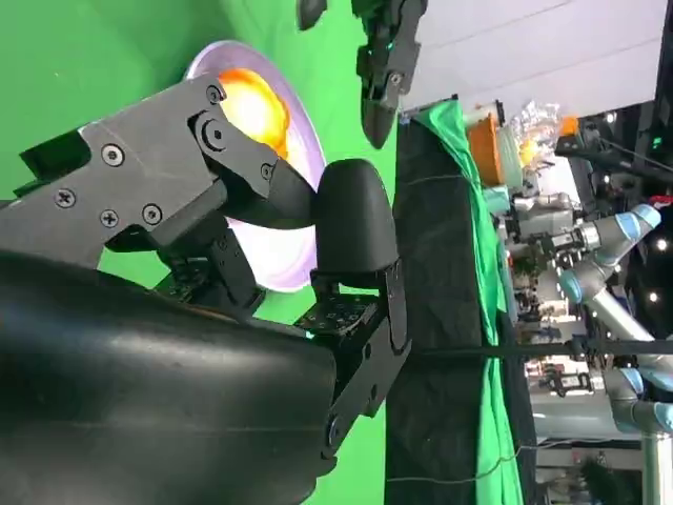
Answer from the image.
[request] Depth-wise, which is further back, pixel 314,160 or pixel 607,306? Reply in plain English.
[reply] The farther one is pixel 607,306.
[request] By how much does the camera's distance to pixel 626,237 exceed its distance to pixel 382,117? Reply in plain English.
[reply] By about 32.0 in.
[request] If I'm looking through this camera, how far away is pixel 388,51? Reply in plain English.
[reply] Its depth is about 11.6 in.
